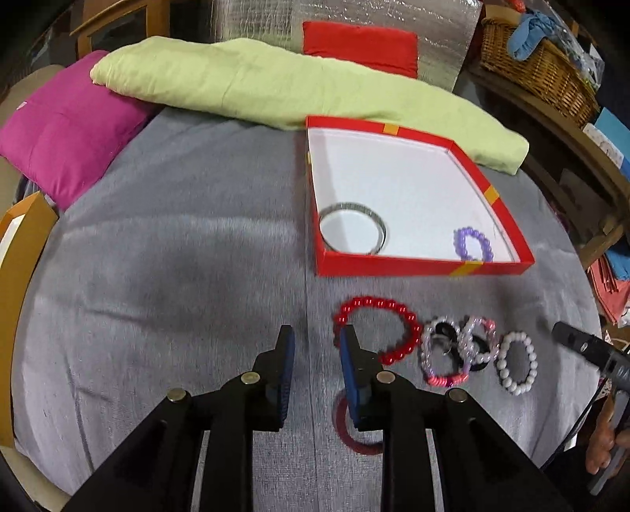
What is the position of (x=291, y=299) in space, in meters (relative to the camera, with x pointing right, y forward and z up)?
(-0.017, 0.181, -0.022)

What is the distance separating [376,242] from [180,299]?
17.3 centimetres

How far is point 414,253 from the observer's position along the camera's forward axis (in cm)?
21.2

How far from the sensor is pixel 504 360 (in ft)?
0.513

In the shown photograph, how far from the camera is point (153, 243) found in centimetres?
19.2

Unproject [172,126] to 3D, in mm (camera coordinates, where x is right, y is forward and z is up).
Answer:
(-244, 307, 247)

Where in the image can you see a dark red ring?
(354, 429)

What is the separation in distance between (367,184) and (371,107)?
0.181m

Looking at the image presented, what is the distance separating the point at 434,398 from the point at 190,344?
0.154 m

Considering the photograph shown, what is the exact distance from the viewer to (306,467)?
0.384 ft

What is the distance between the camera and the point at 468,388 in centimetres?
15.0

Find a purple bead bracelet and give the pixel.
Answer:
(473, 244)

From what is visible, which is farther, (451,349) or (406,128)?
(406,128)

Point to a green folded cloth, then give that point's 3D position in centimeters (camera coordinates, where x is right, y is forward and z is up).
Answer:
[276,83], at (-5.7, 27.9, 28.0)

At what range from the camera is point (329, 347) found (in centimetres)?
16.3

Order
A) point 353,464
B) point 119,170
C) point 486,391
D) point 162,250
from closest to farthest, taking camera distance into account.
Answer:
point 353,464 < point 486,391 < point 162,250 < point 119,170

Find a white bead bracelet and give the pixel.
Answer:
(516, 362)

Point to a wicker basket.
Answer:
(540, 67)

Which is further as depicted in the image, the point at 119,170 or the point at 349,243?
the point at 119,170

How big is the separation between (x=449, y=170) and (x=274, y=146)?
0.274m

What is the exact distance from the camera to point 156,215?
21.1cm

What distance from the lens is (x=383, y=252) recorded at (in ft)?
0.680

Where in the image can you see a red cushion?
[360, 45]
